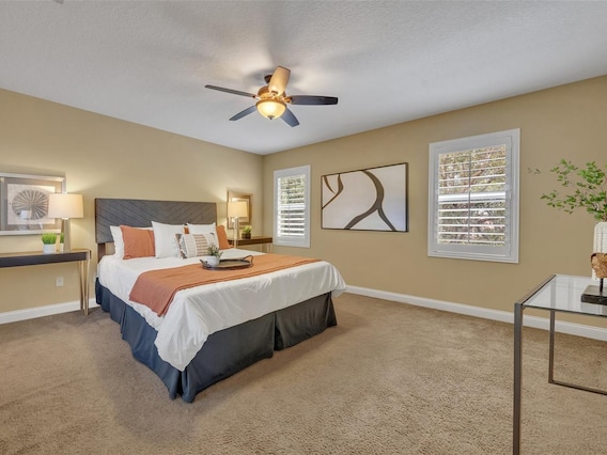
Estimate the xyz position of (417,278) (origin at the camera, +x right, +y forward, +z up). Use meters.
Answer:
(1.60, 4.29, -0.72)

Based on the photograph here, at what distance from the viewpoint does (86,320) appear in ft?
11.3

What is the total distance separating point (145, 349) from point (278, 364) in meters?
1.10

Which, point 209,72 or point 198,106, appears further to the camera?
point 198,106

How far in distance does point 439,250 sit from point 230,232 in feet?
11.9

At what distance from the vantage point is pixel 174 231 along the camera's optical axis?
3.89m

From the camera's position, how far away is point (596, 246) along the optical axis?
171cm

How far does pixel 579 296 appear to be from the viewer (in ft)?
5.19

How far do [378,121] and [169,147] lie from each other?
3.26m

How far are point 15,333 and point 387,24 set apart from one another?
4541 mm

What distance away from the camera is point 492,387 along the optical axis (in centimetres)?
226

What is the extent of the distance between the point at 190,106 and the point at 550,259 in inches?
177

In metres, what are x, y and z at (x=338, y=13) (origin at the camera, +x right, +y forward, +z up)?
(0.24, 2.11, 1.50)

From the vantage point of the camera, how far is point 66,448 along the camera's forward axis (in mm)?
1545

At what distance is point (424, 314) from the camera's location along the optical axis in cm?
389

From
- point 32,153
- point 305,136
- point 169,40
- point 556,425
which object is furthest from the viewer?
point 305,136

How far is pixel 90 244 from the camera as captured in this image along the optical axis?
12.8ft

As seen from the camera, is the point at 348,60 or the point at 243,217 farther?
the point at 243,217

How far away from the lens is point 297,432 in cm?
174

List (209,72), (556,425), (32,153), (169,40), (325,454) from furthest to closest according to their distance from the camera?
(32,153), (209,72), (169,40), (556,425), (325,454)

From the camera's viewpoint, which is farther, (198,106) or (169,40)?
(198,106)

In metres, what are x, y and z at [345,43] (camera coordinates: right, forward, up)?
(0.34, 2.44, 1.49)

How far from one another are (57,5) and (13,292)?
10.2 feet
